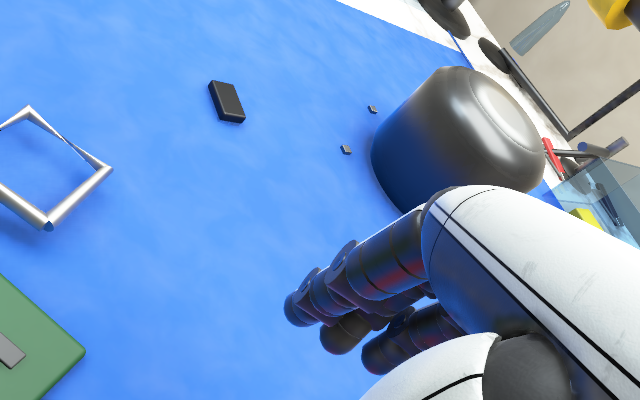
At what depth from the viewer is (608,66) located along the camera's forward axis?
8.909 feet

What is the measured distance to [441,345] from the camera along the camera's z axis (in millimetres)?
111

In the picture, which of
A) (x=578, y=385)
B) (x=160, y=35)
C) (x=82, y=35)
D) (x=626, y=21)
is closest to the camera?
(x=578, y=385)

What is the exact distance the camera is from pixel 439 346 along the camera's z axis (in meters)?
0.111

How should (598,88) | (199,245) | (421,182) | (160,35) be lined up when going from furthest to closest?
(598,88)
(421,182)
(160,35)
(199,245)

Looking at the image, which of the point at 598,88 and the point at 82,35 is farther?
the point at 598,88

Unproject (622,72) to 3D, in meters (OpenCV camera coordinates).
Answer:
(1.450, -0.611, 2.668)

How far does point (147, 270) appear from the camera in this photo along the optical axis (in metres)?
0.426

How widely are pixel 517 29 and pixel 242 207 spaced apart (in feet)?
9.688

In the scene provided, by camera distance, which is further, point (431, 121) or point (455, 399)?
point (431, 121)

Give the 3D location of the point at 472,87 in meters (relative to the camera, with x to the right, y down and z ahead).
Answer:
(0.178, -0.132, 0.650)

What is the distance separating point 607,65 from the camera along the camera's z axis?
2.719 m

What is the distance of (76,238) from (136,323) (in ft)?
0.251

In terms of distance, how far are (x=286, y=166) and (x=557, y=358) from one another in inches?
20.56

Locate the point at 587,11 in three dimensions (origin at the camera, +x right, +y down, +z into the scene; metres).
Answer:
(1.347, -0.949, 2.801)

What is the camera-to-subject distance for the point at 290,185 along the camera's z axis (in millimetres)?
593

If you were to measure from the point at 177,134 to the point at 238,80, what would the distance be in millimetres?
144

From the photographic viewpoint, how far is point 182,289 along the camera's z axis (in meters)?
0.435

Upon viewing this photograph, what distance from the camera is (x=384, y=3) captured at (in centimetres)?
114.3

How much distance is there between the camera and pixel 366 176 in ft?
2.288

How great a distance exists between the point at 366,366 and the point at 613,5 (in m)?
0.993

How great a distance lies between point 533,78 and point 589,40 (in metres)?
0.322

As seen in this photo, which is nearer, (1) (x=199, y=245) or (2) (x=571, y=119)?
(1) (x=199, y=245)
